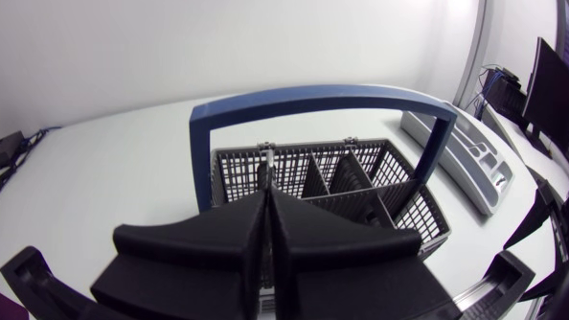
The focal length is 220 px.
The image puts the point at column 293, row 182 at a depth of 10.5 inches.
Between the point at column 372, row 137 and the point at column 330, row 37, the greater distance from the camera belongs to the point at column 330, row 37.
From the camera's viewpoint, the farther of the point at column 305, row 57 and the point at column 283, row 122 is the point at column 305, row 57.
